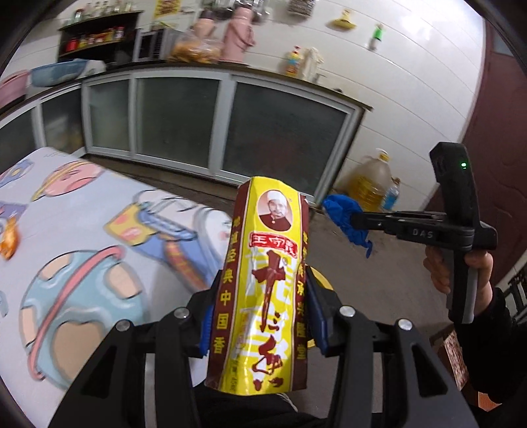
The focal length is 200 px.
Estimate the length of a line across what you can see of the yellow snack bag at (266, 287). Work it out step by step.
Actual size ≈ 4.0 cm
Edges: (219, 282), (304, 292)
Size in pixels = √((304 - 219)² + (292 - 282)²) = 86 px
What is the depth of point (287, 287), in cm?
8.6
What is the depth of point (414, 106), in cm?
102.4
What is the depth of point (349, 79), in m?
1.047
